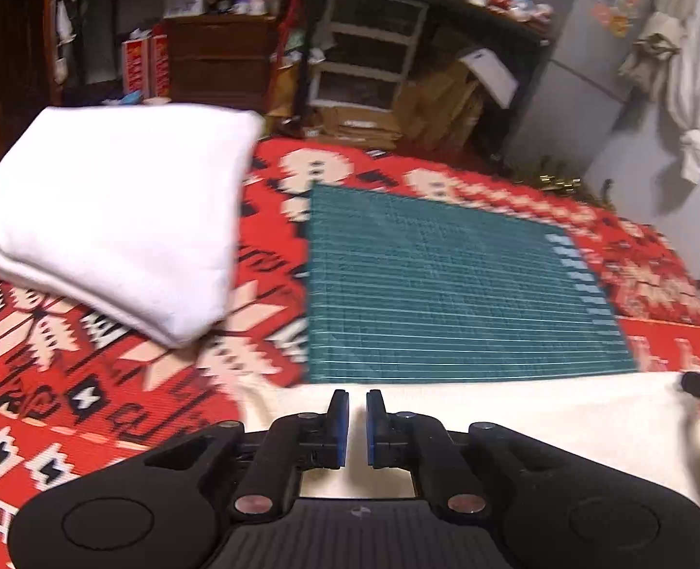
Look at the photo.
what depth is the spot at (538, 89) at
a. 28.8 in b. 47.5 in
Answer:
b.
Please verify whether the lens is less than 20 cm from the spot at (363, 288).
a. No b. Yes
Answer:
a.
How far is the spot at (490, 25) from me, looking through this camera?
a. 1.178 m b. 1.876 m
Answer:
a.
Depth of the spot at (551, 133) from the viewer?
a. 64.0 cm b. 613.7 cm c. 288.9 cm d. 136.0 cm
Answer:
d.
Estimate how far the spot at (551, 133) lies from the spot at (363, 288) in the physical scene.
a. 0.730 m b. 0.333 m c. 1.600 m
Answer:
c.
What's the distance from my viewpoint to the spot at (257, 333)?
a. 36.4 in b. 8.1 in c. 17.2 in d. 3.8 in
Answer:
b.
